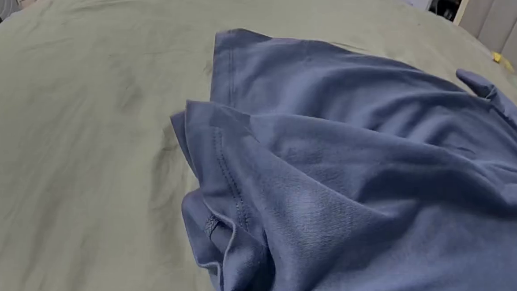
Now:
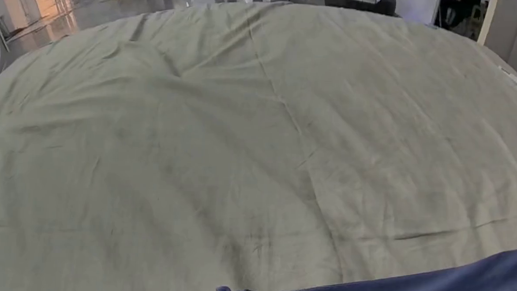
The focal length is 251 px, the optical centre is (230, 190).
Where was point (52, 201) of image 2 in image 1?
[110, 26]
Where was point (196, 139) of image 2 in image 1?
[208, 6]
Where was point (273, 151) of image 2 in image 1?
[253, 12]
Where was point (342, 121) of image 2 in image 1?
[299, 10]
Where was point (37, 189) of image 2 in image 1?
[96, 25]
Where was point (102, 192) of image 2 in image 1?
[147, 20]
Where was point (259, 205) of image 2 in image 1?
[242, 23]
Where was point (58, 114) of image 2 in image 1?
[107, 3]
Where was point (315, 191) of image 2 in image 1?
[276, 23]
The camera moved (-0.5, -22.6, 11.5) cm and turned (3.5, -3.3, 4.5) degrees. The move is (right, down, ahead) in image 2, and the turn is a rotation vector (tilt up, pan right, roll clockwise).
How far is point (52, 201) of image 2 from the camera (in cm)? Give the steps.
Same point in image 1: (110, 26)
Lens distortion: too large to triangulate
Depth ≈ 21.1 cm
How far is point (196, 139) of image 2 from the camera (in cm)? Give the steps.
Same point in image 1: (208, 6)
Lens distortion: too large to triangulate
Depth ≈ 24.5 cm
